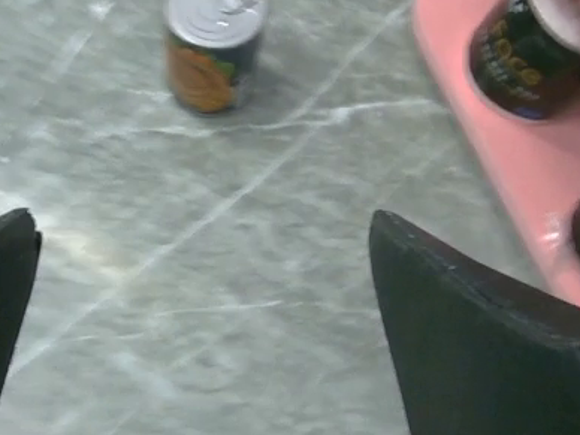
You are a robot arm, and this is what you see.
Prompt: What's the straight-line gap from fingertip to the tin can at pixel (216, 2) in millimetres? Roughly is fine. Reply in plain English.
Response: The tin can at pixel (216, 2) lies roughly 290 millimeters from the fingertips.

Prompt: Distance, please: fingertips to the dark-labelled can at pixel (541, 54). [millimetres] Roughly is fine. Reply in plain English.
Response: The separation between the fingertips and the dark-labelled can at pixel (541, 54) measures 349 millimeters.

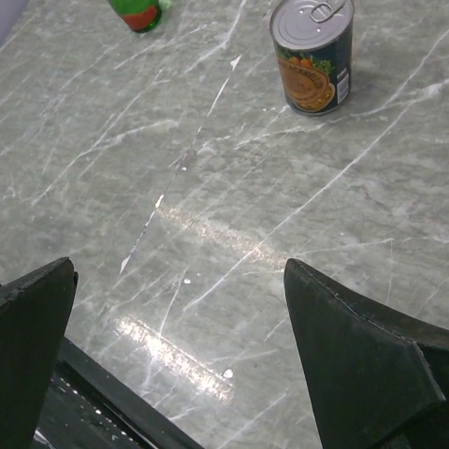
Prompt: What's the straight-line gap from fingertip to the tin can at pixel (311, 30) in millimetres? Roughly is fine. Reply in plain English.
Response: The tin can at pixel (311, 30) lies roughly 290 millimeters from the fingertips.

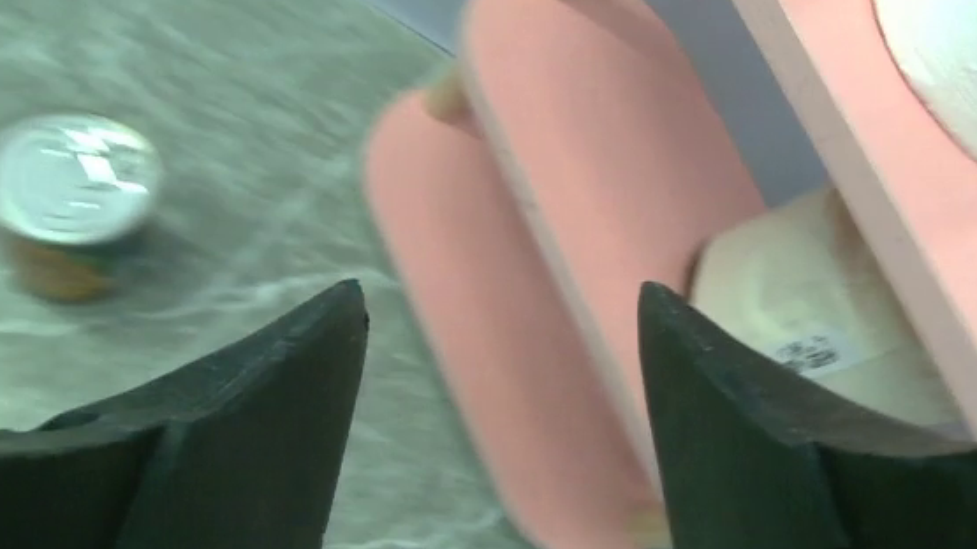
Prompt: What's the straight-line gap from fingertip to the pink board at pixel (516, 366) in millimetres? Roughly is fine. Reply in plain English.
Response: The pink board at pixel (516, 366) lies roughly 372 millimeters from the fingertips.

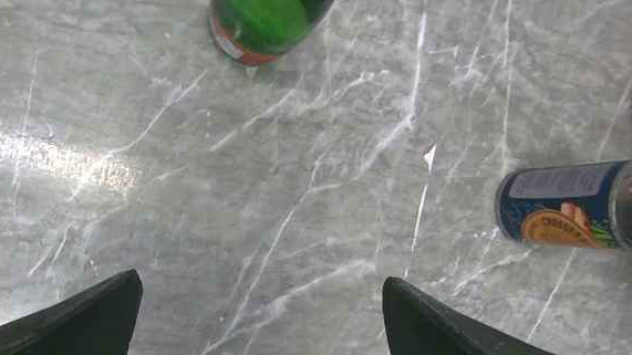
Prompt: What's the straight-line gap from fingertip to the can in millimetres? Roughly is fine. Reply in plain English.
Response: The can lies roughly 314 millimeters from the fingertips.

